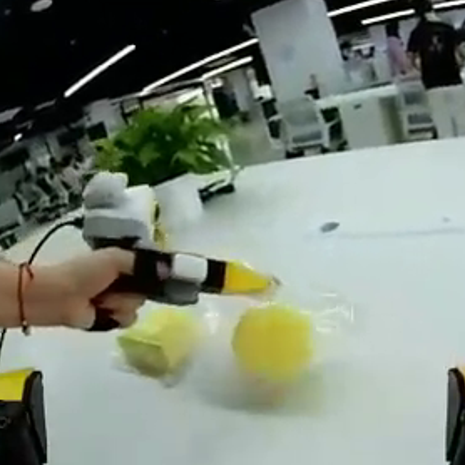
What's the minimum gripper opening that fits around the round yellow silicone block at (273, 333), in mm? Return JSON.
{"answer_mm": 73}

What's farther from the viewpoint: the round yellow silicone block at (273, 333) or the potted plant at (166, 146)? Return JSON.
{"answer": "potted plant"}

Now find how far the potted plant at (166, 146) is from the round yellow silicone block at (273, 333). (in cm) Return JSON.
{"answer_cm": 63.9}

